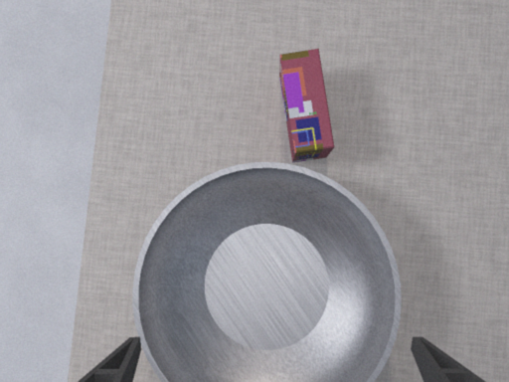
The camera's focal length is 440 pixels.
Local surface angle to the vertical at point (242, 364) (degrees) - 64 degrees
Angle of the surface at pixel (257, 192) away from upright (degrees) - 52 degrees
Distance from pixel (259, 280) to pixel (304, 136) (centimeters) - 9.5 cm
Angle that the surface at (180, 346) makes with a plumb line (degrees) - 47 degrees
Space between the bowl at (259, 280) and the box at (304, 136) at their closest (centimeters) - 0.7 cm
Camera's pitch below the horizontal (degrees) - 85 degrees
